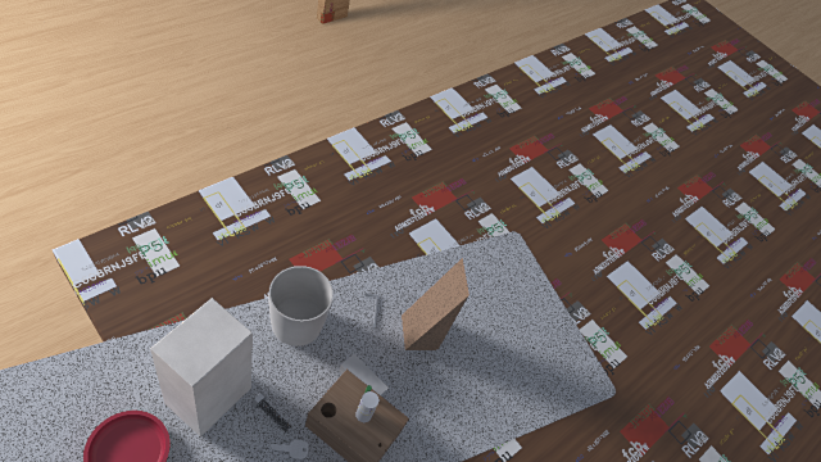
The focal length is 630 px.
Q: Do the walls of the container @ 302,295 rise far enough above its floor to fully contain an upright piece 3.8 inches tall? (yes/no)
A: No
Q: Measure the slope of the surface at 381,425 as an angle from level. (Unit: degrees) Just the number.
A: 0
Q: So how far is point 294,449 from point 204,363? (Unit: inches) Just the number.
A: 6.4
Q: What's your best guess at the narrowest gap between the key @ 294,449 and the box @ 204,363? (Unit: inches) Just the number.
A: 2.3
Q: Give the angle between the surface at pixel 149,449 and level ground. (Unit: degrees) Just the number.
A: 0
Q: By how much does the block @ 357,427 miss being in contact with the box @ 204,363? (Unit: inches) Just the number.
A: 2.9
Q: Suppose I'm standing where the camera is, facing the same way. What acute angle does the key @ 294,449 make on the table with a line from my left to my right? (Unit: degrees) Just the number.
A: 4
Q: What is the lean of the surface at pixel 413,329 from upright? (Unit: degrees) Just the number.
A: 17
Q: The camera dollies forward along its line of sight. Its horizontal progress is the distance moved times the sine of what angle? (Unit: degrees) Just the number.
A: 38
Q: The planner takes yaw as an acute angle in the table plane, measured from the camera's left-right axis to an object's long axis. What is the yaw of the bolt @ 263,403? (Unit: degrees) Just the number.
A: 40
